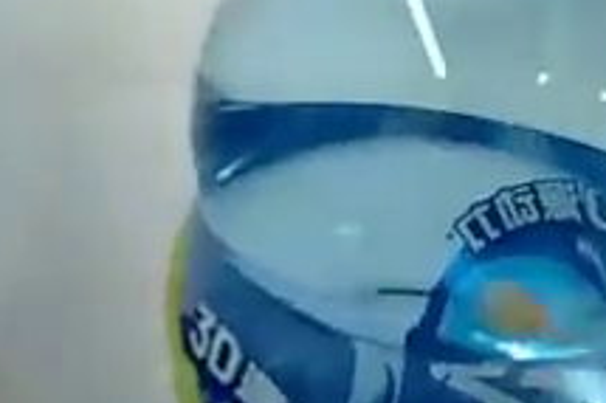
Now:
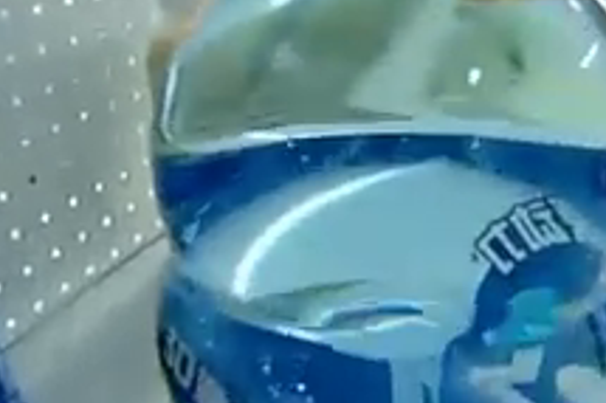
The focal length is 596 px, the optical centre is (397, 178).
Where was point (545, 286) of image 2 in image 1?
moved
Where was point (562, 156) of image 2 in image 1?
moved
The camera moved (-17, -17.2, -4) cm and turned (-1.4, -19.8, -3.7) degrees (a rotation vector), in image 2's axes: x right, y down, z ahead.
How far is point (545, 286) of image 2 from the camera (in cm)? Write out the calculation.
Same point in image 1: it moved, so can't triangulate
Estimated depth: about 5.9 cm
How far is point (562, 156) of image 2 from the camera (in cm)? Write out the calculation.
Same point in image 1: it moved, so can't triangulate
Estimated depth: about 6.0 cm
